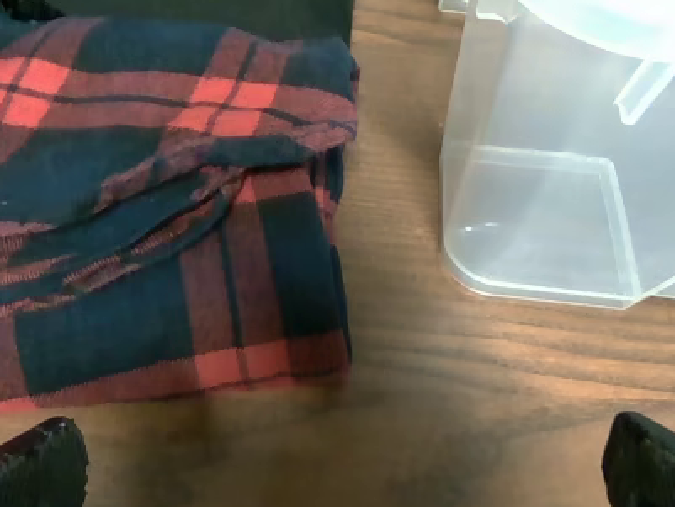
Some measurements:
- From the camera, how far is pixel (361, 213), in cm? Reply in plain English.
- 22.6 cm or so.
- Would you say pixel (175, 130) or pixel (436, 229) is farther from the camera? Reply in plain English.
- pixel (436, 229)
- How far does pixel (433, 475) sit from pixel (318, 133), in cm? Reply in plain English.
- It's about 11.9 cm.
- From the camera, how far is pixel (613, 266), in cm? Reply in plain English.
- The camera is 18.5 cm from pixel (613, 266).
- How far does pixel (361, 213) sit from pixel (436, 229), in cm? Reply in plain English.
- I'd say 3.2 cm.
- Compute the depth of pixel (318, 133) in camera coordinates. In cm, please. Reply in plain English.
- Looks like 18.8 cm.
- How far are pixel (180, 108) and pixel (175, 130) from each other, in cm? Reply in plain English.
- ~1.0 cm
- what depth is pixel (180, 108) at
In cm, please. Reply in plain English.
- Depth: 19.1 cm.
